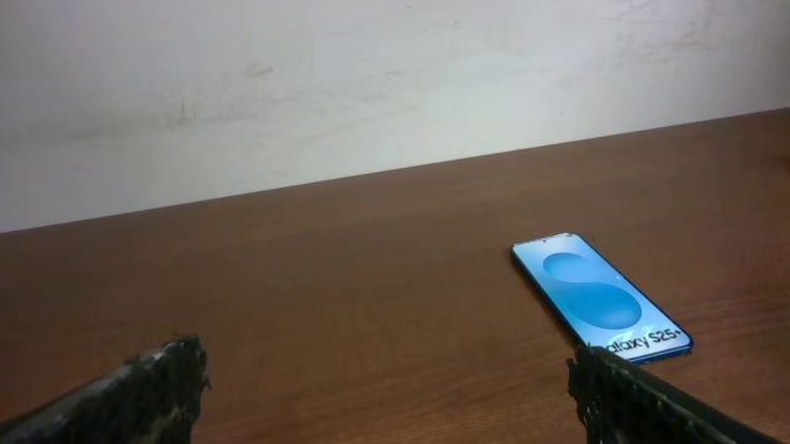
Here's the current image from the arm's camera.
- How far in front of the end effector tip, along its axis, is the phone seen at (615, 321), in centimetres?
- About 17.7 cm along the axis.
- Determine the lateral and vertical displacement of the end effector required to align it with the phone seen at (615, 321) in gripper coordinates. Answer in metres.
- The gripper should go 0.173 m to the right and 0.135 m down.
